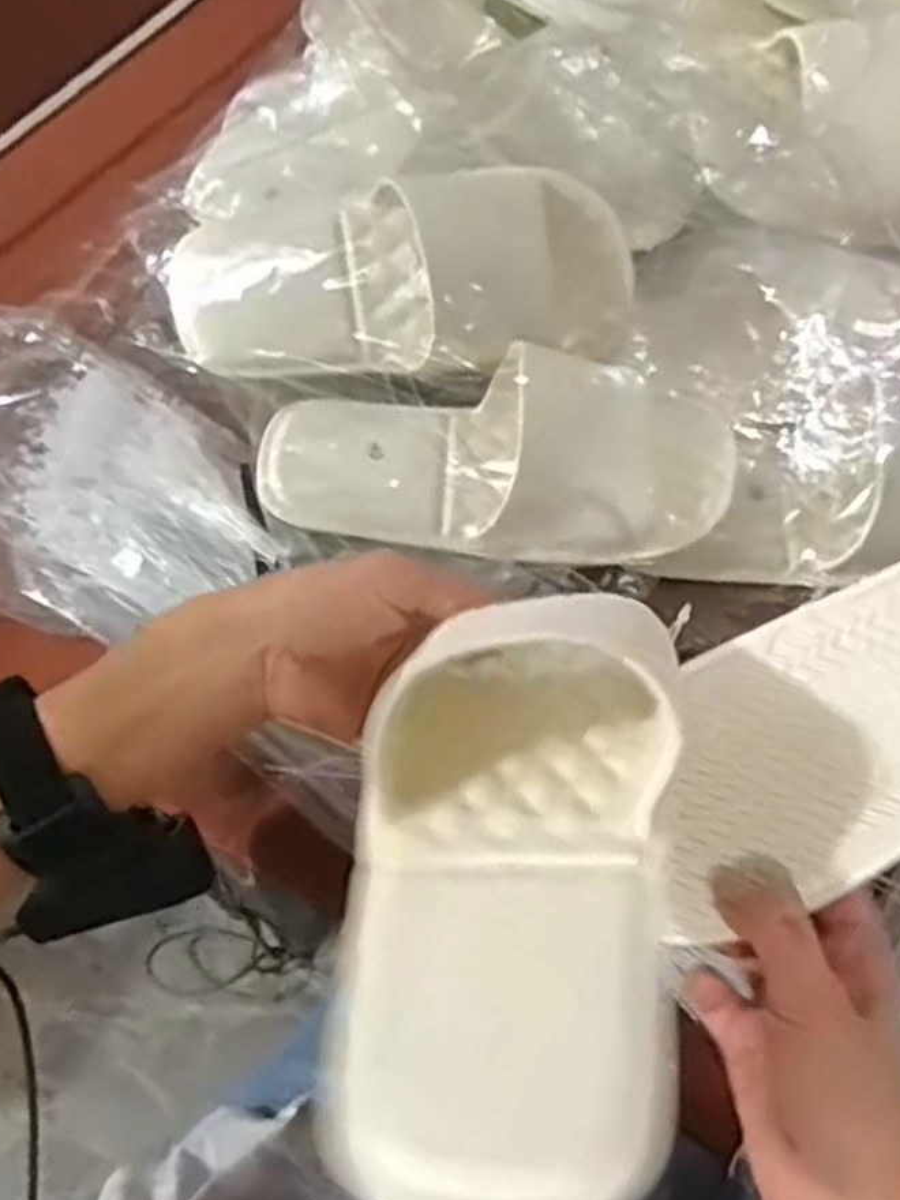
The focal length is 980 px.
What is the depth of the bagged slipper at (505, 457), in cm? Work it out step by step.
Edges: (265, 425), (734, 489)
True size across the line of sight: about 23.3 cm
Size in the image = sqrt((734 - 265)^2 + (489 - 425)^2) = 473 px
Depth = focal length * true size / size in the image = 980 * 23.3 / 473 = 48.3 cm
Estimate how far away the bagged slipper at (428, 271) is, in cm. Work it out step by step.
Edges: (167, 303), (632, 252)
True size across the line of sight: about 23.7 cm
Size in the image = sqrt((632 - 167)^2 + (303 - 252)^2) = 468 px
Depth = focal length * true size / size in the image = 980 * 23.7 / 468 = 49.6 cm
